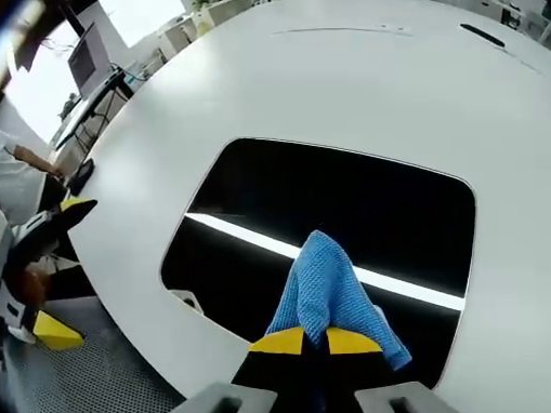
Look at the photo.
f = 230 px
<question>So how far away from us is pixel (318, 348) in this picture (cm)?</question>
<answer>It's roughly 8.6 centimetres from the lens.</answer>
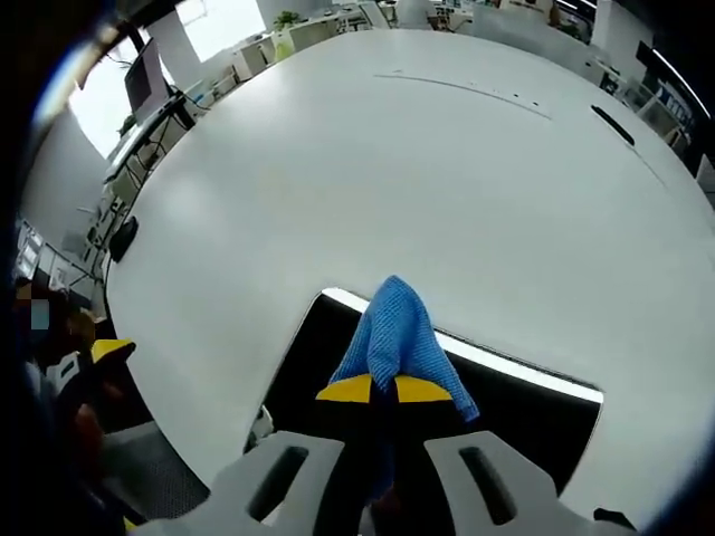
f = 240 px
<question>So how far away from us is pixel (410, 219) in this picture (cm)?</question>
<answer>It's roughly 16.7 centimetres from the lens.</answer>
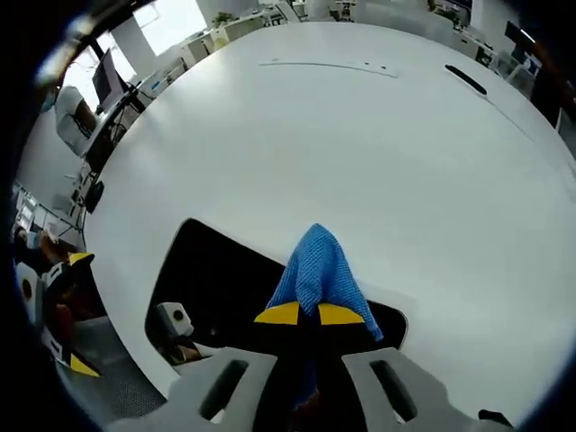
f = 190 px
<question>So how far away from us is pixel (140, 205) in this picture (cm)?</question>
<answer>It's roughly 21.0 centimetres from the lens.</answer>
